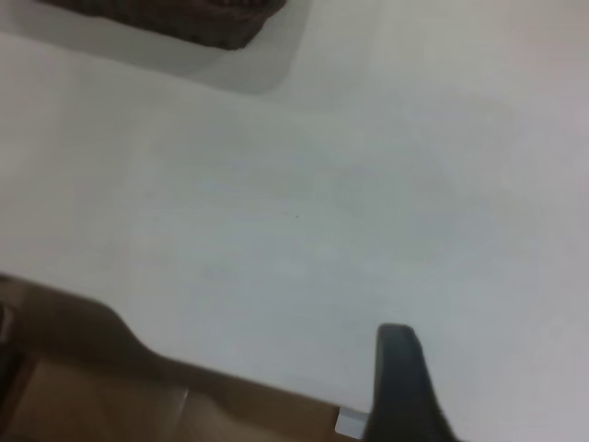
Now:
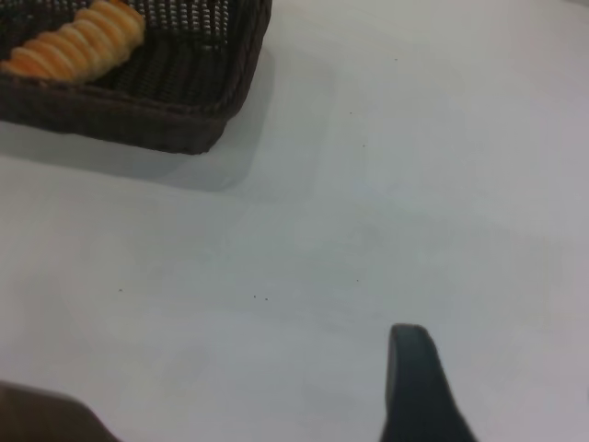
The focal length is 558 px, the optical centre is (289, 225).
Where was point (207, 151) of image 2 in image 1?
[243, 47]
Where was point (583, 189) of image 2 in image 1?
out of view
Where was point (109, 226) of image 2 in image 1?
[138, 124]
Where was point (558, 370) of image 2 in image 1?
out of view
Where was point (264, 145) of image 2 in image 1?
[308, 43]
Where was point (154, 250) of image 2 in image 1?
[184, 155]
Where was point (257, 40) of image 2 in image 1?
out of view
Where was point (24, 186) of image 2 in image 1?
[50, 74]
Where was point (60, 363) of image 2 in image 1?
[88, 264]
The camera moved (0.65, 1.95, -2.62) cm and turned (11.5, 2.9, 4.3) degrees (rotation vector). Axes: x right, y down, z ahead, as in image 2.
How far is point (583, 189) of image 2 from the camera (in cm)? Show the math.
Same point in image 1: out of view, so can't triangulate
Estimated depth ≈ 54.1 cm
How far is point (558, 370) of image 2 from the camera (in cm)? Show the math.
Same point in image 1: out of view, so can't triangulate
Estimated depth ≈ 44.4 cm
